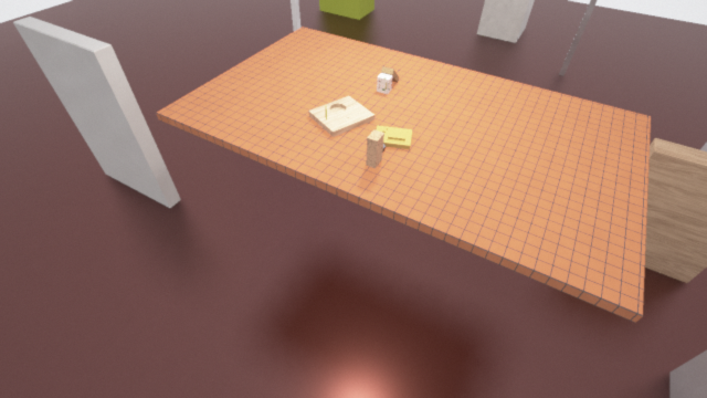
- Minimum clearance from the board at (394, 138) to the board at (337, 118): 43 mm
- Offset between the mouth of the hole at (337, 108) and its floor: 14 mm
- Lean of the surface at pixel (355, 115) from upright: 89°
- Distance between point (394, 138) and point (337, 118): 188 mm
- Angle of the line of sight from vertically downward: 44°
